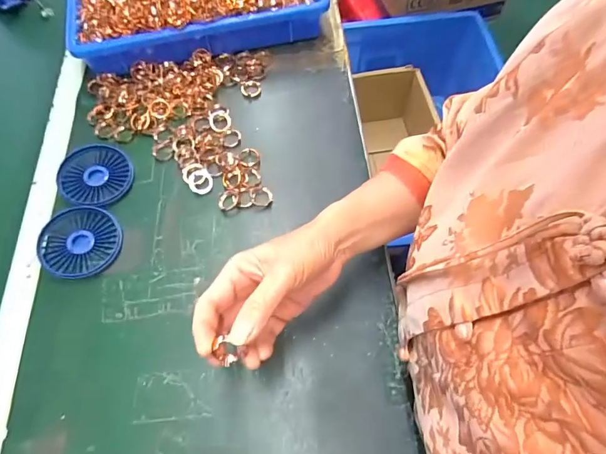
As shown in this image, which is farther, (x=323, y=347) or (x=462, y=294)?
(x=323, y=347)

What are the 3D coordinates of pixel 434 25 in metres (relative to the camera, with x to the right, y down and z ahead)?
(0.288, -0.441, 0.861)

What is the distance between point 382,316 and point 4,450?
15.21 inches

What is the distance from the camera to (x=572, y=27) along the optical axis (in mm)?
234

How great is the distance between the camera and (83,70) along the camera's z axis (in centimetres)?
54.9

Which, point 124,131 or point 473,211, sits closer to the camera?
point 473,211

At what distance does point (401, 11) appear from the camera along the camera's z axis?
35.16 inches

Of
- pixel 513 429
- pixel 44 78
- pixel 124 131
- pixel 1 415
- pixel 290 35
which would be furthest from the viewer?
pixel 44 78

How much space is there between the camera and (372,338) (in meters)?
0.41

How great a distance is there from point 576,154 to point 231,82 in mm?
465

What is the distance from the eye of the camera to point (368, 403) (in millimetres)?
384

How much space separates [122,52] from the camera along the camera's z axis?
0.54 meters

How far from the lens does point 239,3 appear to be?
0.54 meters

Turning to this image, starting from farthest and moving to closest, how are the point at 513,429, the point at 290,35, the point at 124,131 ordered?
the point at 290,35 → the point at 124,131 → the point at 513,429

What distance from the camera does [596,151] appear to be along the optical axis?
197 mm

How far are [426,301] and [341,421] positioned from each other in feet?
0.57

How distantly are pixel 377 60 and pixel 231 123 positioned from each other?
0.54 m

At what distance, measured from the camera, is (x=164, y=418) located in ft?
1.24

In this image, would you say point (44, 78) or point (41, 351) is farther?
point (44, 78)

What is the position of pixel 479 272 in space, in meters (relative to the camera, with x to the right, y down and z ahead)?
(0.112, 0.029, 0.250)

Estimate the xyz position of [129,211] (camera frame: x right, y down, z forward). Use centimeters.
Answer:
(-21.1, -1.9, 47.7)

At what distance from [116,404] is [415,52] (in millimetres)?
900

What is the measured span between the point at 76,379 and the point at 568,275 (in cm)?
43.2
